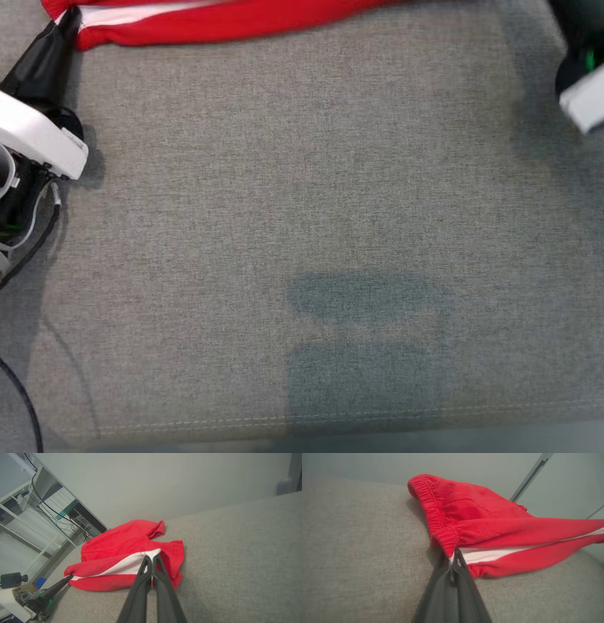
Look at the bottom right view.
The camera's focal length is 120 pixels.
Point (x=336, y=510) appears at a camera distance of 107 mm.
Relative to the camera, point (x=367, y=577) sits at a depth of 78 mm.
In camera coordinates, point (x=492, y=459) has a depth of 443 mm.
Measured from the camera, the farther of point (x=396, y=481) and point (x=372, y=525) is point (x=396, y=481).
The depth of point (x=366, y=615) is 65 mm.
The distance between the lens and point (x=494, y=476) is 502 mm.
